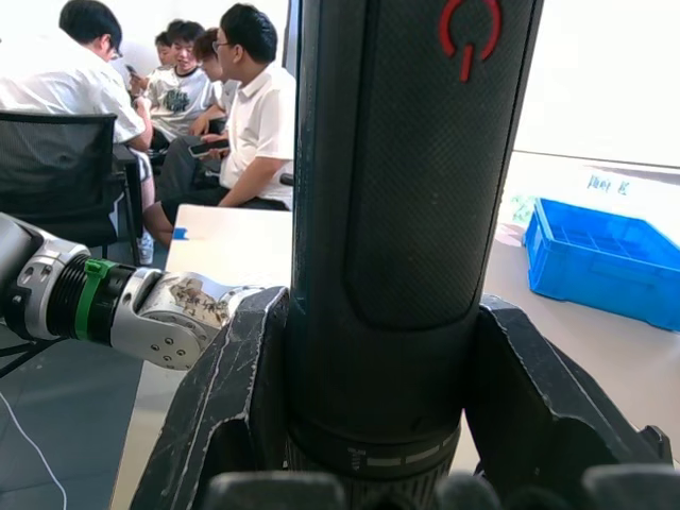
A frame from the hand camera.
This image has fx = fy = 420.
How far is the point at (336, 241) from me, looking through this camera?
63 mm
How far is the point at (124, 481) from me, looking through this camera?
243 mm
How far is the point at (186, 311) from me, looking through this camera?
271 mm
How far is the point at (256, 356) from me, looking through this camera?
65 mm
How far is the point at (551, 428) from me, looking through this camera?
57 mm
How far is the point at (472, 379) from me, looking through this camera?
80 mm
